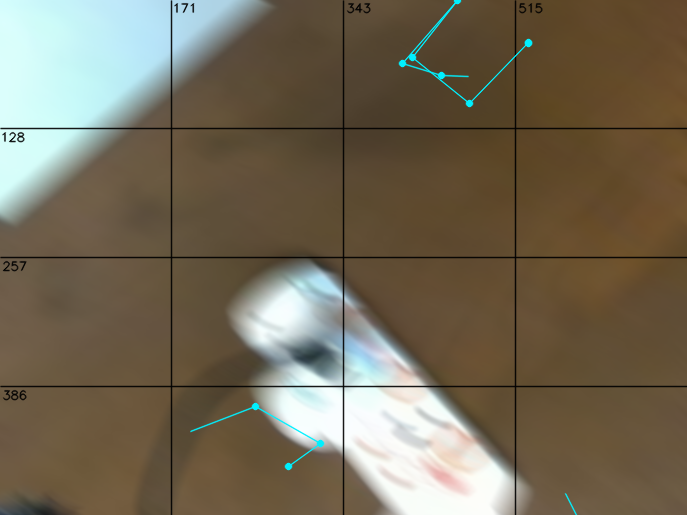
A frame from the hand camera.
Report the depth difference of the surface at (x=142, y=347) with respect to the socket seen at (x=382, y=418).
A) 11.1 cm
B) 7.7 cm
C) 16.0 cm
B)
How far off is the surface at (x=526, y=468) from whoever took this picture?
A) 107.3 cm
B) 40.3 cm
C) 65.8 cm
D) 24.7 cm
B)
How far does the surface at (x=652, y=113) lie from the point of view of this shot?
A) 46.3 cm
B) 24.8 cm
A)
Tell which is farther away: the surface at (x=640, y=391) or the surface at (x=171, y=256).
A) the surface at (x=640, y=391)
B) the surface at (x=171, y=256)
B)
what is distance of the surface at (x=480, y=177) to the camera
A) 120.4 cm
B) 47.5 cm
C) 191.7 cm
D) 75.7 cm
B)
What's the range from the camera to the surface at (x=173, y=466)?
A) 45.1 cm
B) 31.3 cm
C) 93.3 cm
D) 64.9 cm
A)
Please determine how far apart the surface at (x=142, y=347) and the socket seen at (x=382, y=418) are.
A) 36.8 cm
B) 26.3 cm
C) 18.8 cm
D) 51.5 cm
C)
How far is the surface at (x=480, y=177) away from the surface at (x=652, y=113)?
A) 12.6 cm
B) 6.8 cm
A)
